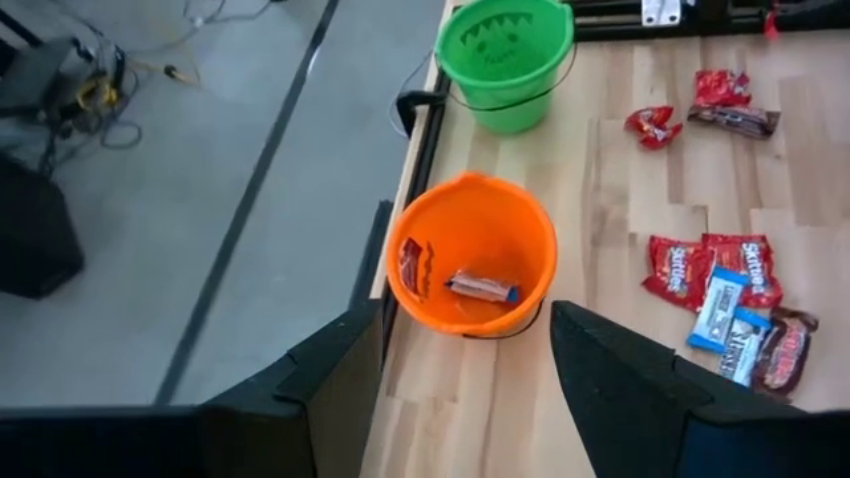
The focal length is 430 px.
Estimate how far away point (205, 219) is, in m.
1.885
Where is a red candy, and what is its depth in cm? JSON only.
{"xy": [680, 259], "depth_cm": 48.5}
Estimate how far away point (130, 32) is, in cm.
266.4
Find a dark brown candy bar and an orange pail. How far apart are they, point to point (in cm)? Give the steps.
Dark brown candy bar: pixel (751, 121), depth ≈ 53.0 cm
Orange pail: pixel (473, 227), depth ≈ 51.4 cm
Gap across the image ≈ 37.2 cm
Depth gap = 53.0 - 51.4 = 1.6 cm
Distance = sqrt(gap across the image^2 + depth gap^2) = sqrt(37.2^2 + 1.6^2) = 37.2 cm
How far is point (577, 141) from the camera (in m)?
0.600
